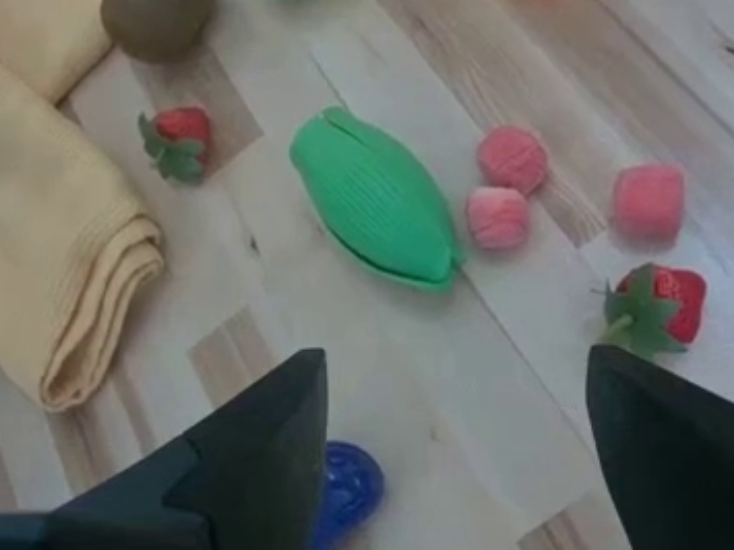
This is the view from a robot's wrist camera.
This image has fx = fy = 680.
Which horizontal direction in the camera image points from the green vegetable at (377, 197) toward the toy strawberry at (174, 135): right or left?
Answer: Left
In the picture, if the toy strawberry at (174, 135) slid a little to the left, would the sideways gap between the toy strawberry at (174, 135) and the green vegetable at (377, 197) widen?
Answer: Yes
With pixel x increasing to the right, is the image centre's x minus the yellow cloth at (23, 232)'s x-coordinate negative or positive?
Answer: Positive
